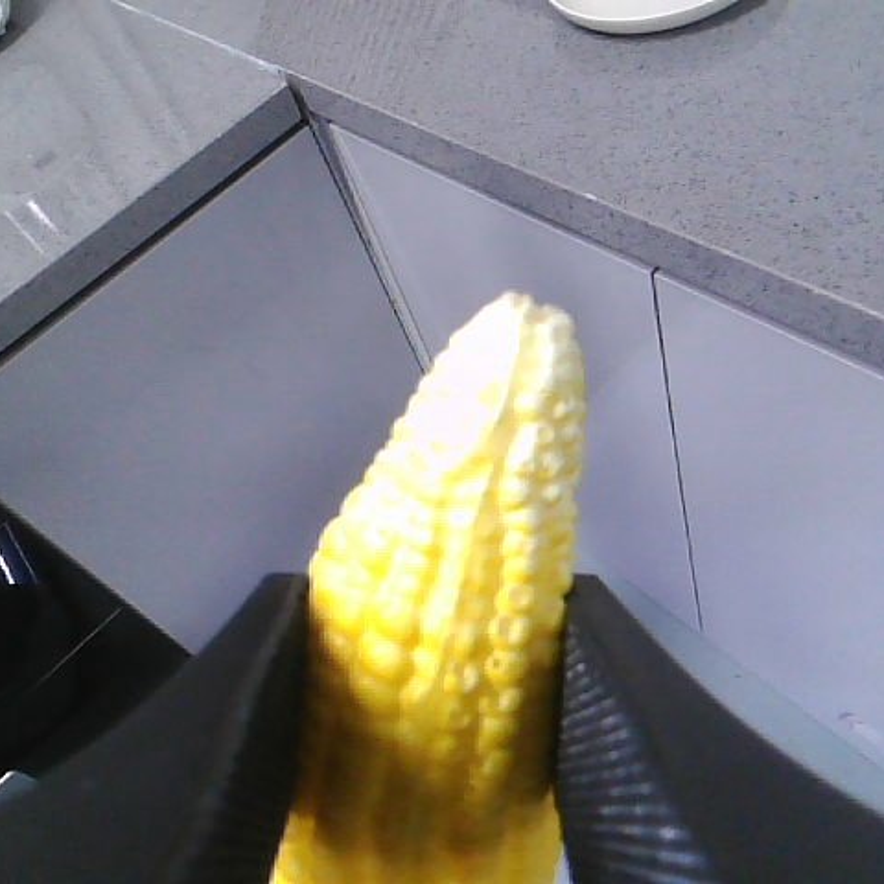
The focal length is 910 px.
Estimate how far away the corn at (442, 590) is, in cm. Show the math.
Physical span ~ 2.9 cm
Opposite edges: (311, 583), (563, 597)
Apparent span = sqrt((563 - 311)**2 + (597 - 583)**2) = 252 px
Depth = focal length * physical span / apparent span = 910 * 2.9 / 252 = 10.5 cm
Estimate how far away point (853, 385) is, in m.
0.54
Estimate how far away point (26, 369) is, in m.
0.81
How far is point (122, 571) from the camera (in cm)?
102.8
